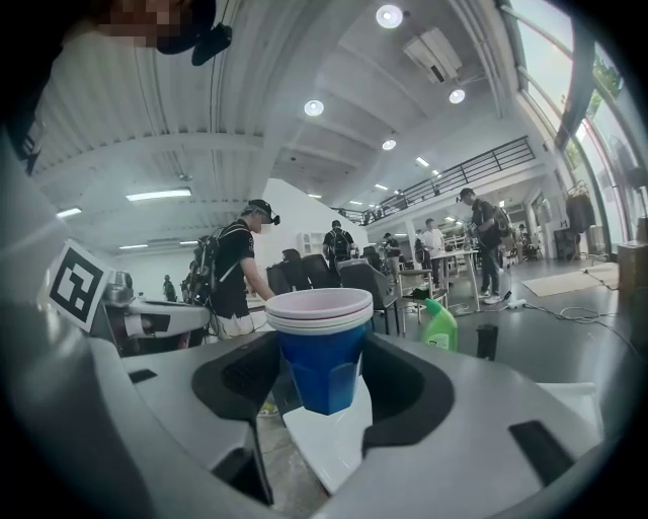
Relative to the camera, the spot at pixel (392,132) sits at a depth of 4.98 m.
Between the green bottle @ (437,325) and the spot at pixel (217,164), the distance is 2.98 m.
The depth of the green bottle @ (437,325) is 0.28 m.
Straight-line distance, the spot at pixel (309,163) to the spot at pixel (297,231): 4.39 m.
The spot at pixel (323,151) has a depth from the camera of 5.94 m.
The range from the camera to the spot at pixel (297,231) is 4.02 m.
